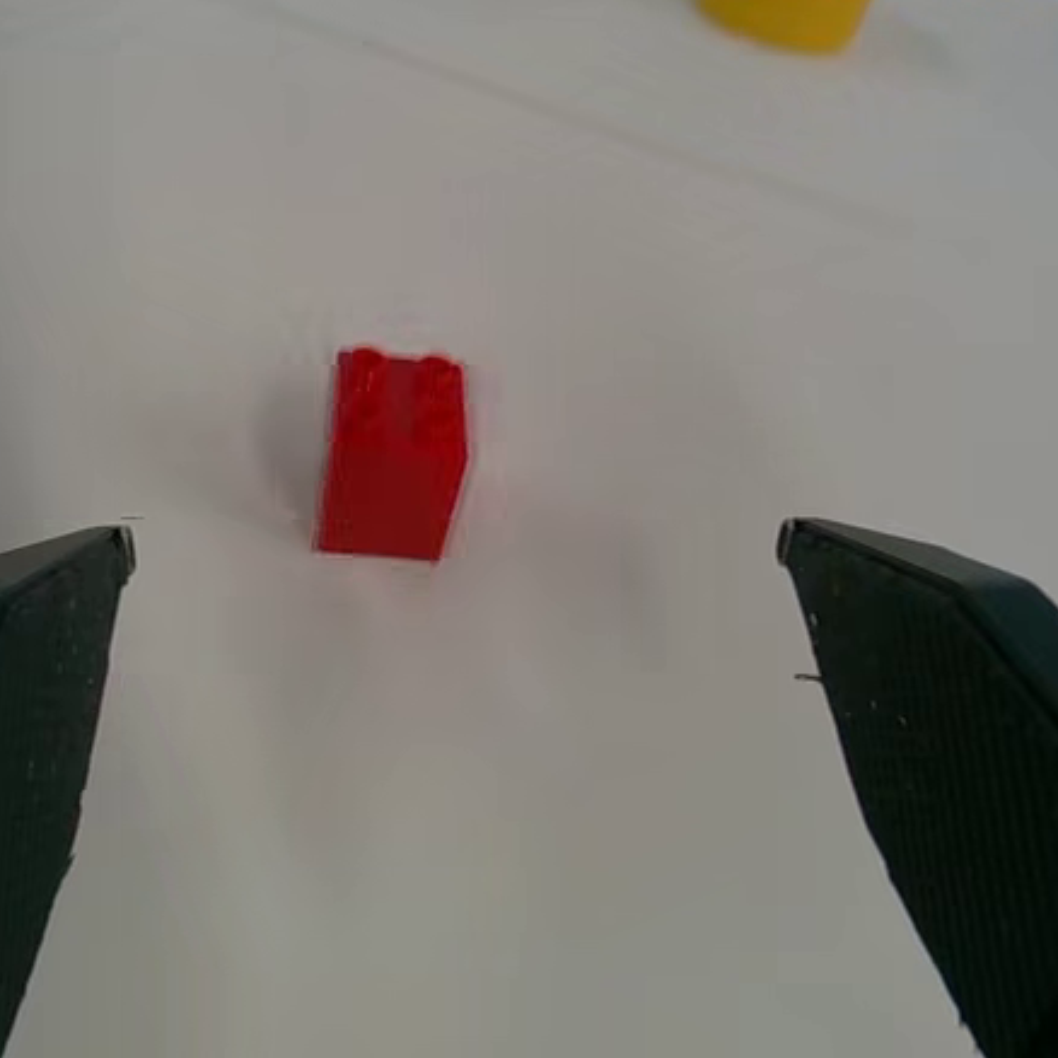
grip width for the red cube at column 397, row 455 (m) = 0.029
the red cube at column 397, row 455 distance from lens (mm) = 199
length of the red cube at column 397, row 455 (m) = 0.046
